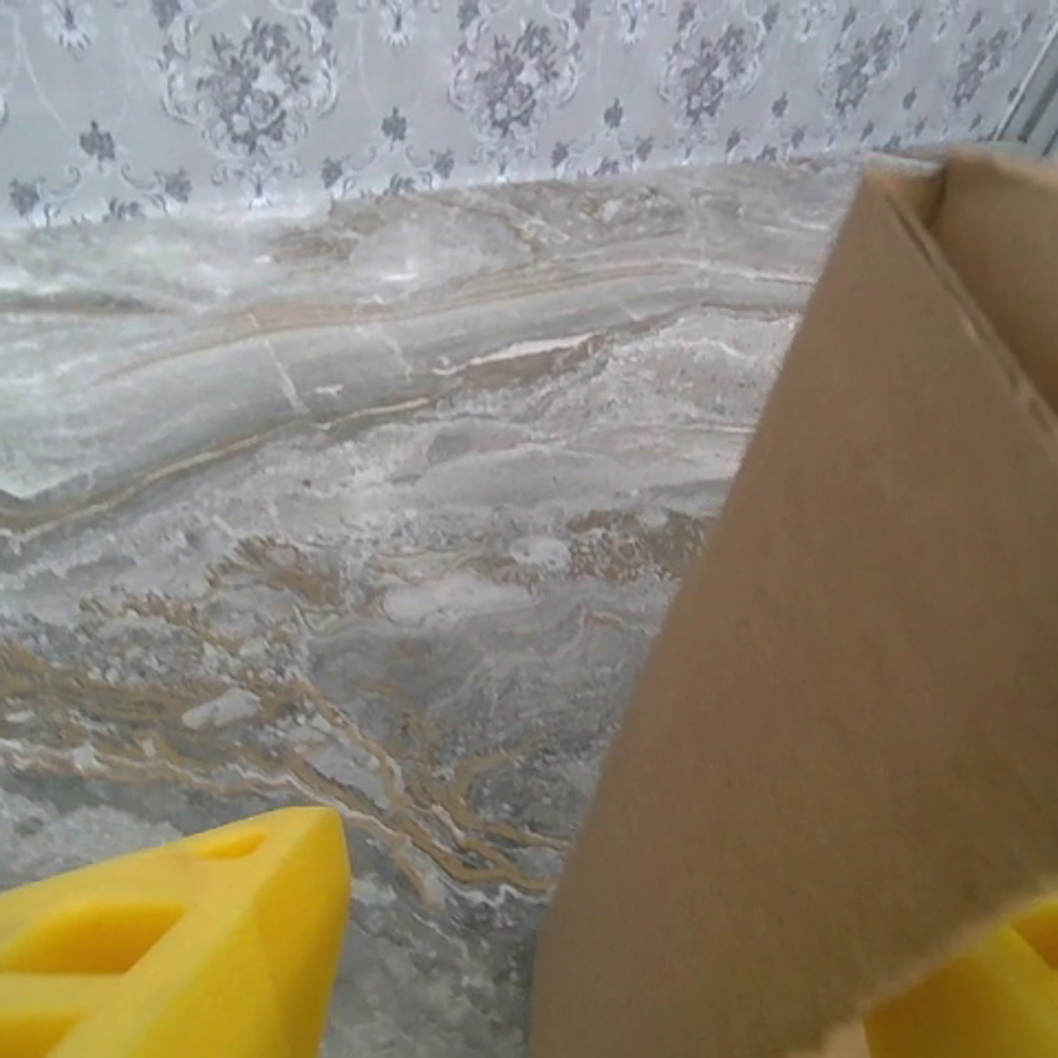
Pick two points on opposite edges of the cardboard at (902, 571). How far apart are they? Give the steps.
True size ~ 6.1 cm
Opposite edges: (902, 175), (902, 986)
Size in the image = 986 - 175 = 811 px
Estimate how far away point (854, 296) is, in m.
0.073
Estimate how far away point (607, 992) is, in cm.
12.0
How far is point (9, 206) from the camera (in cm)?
31.0
